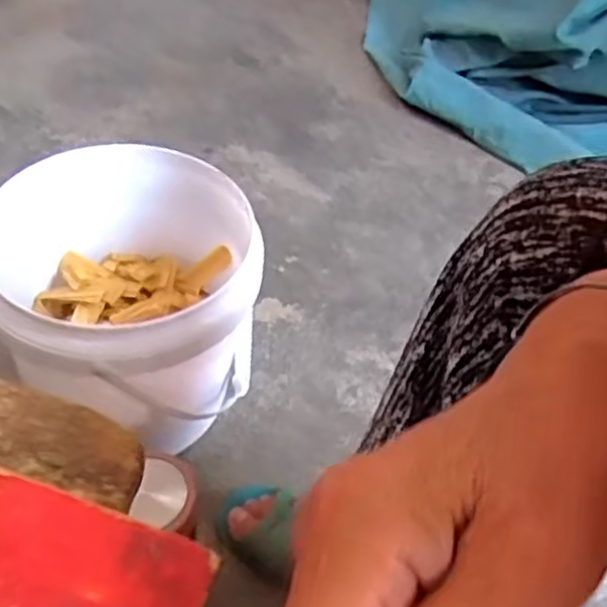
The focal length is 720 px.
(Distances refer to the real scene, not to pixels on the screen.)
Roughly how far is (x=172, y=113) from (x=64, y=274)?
1.509 feet

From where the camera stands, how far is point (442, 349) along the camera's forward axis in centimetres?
45.4

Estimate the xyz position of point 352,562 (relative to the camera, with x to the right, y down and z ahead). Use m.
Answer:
(0.010, 0.054, 0.159)

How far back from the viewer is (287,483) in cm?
73.4

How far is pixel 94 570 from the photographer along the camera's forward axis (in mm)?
214

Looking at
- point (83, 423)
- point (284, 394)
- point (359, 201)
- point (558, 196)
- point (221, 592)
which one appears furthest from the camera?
point (359, 201)

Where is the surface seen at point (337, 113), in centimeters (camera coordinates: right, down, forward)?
(5.7, -32.1, 120.1)

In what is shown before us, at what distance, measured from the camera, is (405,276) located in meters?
0.926

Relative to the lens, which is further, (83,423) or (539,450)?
(83,423)

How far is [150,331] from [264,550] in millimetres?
233

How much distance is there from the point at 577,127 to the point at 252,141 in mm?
492

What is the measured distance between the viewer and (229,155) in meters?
1.094

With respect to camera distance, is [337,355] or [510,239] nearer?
[510,239]

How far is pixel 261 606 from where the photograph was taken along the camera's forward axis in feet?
2.113

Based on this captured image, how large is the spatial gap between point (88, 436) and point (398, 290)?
27.17 inches

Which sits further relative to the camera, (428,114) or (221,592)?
(428,114)

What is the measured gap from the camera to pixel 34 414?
0.841ft

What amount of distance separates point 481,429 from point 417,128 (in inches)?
42.27

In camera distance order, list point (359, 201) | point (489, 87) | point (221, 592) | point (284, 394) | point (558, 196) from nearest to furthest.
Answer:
point (558, 196)
point (221, 592)
point (284, 394)
point (359, 201)
point (489, 87)

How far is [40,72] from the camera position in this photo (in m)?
1.164

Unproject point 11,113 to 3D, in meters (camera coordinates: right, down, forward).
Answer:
(-0.447, -0.291, 1.057)

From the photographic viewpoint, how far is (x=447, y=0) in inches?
50.68

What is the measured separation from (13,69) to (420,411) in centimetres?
100.3
